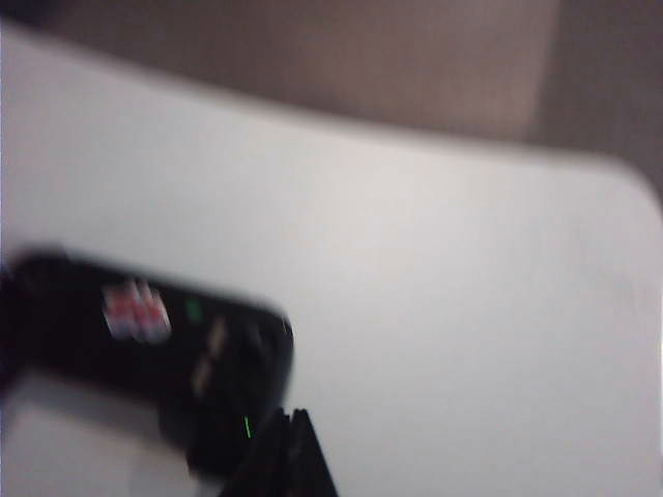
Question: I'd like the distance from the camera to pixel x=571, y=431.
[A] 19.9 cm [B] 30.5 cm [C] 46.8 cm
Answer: [B]

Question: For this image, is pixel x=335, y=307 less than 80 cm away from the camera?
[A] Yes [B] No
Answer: [A]

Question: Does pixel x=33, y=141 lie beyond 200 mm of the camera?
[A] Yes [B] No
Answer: [A]

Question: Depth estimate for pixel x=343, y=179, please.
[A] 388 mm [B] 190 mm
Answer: [A]

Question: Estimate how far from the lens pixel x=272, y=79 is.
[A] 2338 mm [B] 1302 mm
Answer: [B]

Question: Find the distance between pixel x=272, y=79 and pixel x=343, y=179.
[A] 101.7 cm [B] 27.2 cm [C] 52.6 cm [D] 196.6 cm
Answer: [A]

